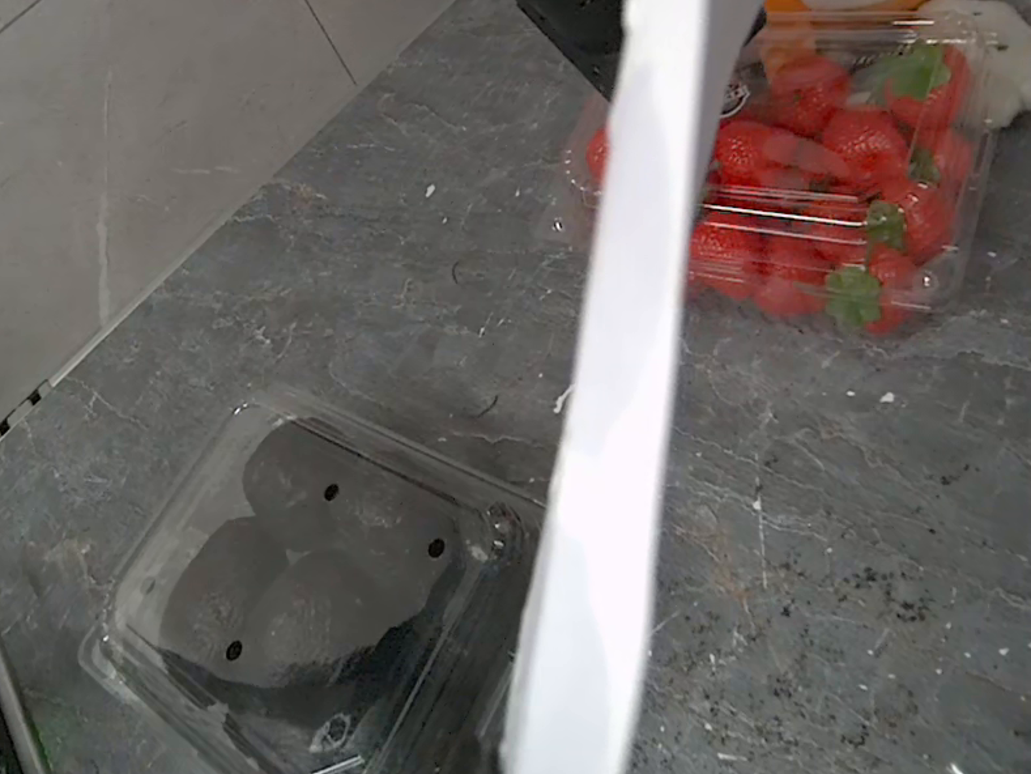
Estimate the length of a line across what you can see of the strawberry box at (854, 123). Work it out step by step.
Real size ≈ 15.4 cm
Edges: (817, 323), (875, 15)
Size in the image = √((875 − 817)² + (323 − 15)²) = 313 px
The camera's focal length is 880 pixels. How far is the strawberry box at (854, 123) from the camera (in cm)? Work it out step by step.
Depth = focal length × real size / size in the image = 880 × 15.4 / 313 = 43.3 cm
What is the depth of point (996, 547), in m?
0.360
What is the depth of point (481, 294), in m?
0.546
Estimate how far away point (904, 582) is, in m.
0.364
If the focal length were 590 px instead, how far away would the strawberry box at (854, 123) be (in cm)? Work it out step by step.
Depth = focal length × real size / size in the image = 590 × 15.4 / 313 = 29.0 cm
